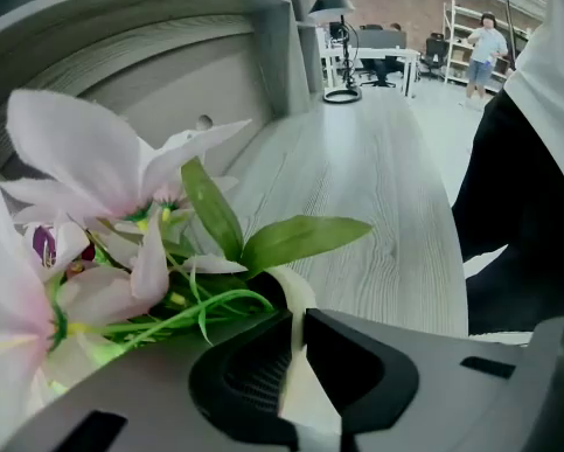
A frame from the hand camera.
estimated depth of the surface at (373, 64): 198.5 cm.
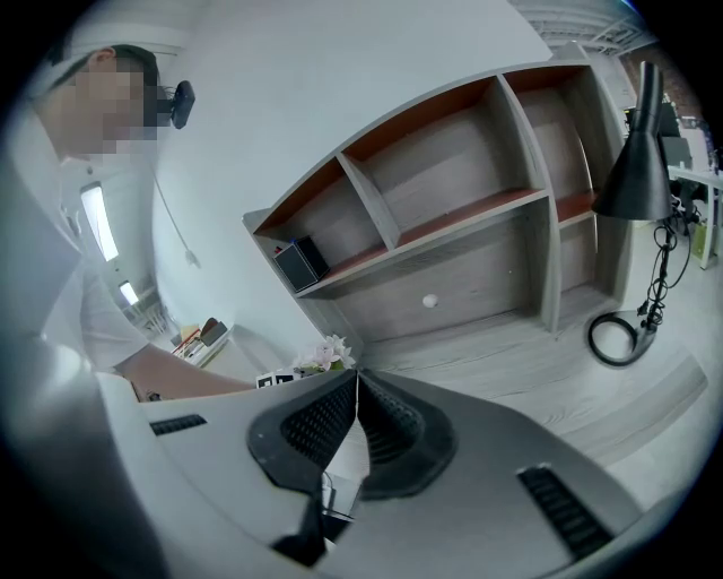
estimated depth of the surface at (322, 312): 55.2 cm.
